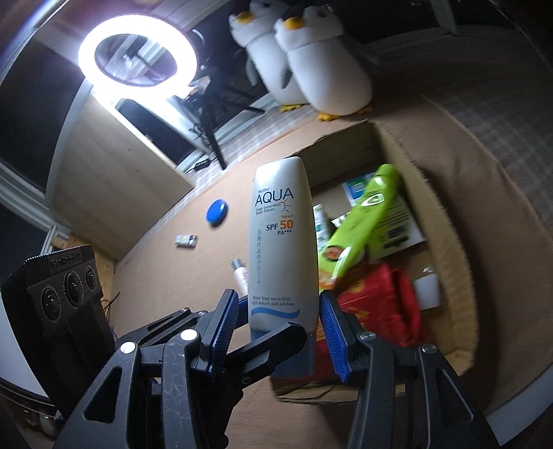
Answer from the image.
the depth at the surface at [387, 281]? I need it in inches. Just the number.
6.3

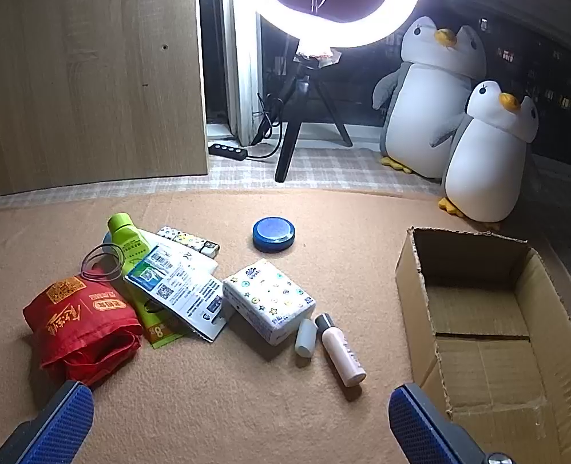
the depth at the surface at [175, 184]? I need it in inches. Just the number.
20.7

